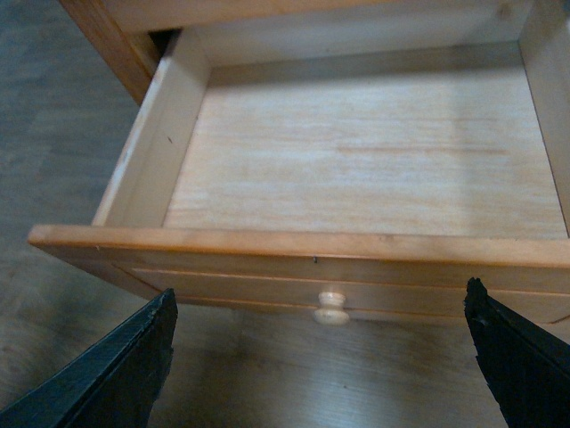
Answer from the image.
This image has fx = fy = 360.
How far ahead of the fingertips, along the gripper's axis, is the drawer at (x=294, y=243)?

The approach depth from the fingertips to the drawer at (x=294, y=243) is about 7.7 cm.

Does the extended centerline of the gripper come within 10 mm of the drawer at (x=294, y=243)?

no

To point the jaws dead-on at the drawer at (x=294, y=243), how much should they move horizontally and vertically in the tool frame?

In gripper coordinates, pointing the fingers straight at the drawer at (x=294, y=243) calls for a shift of 0.4 cm left and 3.4 cm down.

